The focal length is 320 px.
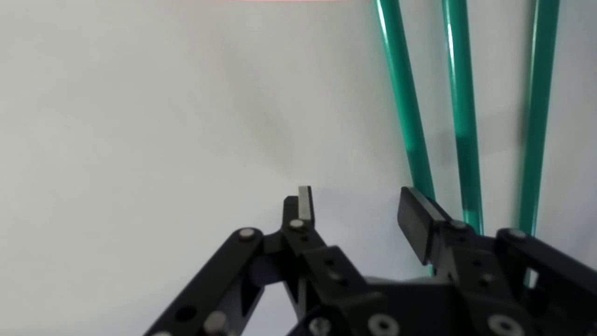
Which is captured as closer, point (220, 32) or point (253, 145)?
point (220, 32)

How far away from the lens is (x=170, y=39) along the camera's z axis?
0.142m

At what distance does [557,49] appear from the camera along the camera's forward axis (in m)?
0.146

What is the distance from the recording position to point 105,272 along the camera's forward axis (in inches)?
7.69

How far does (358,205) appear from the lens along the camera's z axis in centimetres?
17.9

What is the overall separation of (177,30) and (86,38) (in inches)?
1.61

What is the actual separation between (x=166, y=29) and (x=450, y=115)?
0.140m

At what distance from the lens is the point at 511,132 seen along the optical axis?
0.533ft

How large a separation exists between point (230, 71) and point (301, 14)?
4.1cm

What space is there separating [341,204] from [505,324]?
0.112 metres

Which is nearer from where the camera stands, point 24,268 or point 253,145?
point 253,145

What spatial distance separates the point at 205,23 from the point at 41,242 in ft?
0.521

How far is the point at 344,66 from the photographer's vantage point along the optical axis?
148 millimetres

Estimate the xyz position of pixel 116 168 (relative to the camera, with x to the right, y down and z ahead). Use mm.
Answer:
(-93, 0, 167)

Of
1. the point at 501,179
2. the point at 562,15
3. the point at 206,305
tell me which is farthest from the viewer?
the point at 501,179

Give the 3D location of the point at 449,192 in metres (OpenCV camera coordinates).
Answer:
(0.086, 0.014, 0.177)

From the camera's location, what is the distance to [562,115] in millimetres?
159

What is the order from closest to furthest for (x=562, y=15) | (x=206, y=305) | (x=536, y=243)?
(x=206, y=305), (x=536, y=243), (x=562, y=15)

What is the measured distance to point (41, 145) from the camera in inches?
6.37

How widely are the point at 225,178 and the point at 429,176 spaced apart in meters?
0.107

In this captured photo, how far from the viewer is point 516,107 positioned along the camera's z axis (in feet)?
0.516

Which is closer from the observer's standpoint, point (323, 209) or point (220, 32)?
point (220, 32)

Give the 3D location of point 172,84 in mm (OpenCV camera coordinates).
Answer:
(-57, -39, 151)
